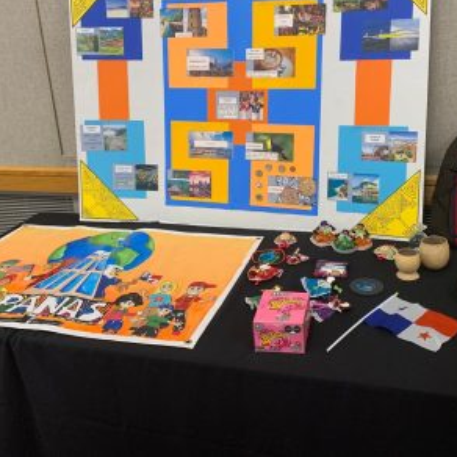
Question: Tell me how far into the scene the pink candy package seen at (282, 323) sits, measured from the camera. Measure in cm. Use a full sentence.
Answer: The pink candy package seen at (282, 323) sits 165.5 cm from the camera.

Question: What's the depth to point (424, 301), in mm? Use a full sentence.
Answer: Measured from the camera, point (424, 301) is 1822 mm away.

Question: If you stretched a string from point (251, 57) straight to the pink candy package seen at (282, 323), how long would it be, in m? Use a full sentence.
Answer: The estimated distance from the pink candy package seen at (282, 323) to point (251, 57) is 0.925 m.

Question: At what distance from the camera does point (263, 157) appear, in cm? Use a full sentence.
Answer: The distance from the camera to point (263, 157) is 224.6 cm.

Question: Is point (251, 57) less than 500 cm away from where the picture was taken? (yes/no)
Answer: Yes.

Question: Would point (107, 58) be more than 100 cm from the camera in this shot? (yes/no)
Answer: Yes.

